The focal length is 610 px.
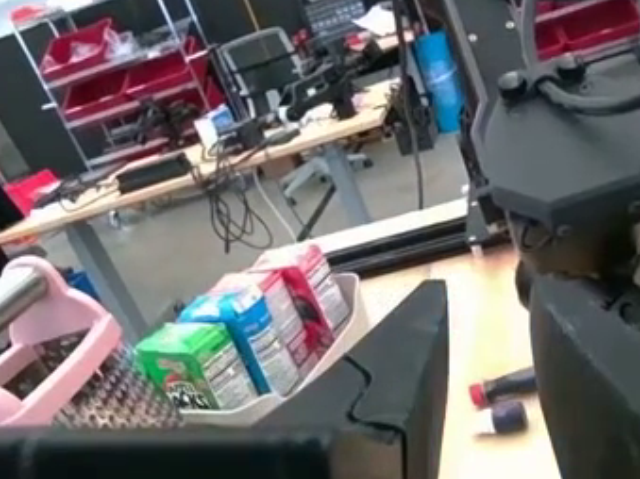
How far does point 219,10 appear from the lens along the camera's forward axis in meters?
4.800

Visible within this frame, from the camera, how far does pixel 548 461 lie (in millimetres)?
413

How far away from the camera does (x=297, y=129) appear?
224.6 cm

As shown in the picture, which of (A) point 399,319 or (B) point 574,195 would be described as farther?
(B) point 574,195

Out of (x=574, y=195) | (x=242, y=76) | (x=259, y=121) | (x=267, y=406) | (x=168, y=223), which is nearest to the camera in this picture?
(x=574, y=195)

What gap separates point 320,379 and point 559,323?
3.5 centimetres

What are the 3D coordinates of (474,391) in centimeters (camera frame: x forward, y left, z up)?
(49.6, -12.8, -12.6)

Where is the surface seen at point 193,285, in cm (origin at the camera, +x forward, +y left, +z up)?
(347.8, 65.5, -24.3)

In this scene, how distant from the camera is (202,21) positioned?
15.904 ft

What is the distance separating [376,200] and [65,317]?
322.3 cm

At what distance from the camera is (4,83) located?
521.2cm

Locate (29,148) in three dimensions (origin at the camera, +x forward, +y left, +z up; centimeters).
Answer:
(532.0, 226.7, 74.1)

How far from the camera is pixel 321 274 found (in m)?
0.596

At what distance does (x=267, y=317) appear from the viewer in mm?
544

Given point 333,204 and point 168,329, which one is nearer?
point 168,329

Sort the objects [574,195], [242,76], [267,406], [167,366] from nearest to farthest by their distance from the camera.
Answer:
[574,195] → [267,406] → [167,366] → [242,76]

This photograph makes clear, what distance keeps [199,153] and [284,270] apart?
192.9 cm

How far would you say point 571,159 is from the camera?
204mm

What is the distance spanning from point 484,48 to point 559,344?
0.931 feet

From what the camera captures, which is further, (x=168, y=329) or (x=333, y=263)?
(x=333, y=263)

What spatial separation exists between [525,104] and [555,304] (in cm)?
15.6

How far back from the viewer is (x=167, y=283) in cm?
364.8

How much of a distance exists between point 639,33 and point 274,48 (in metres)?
2.520
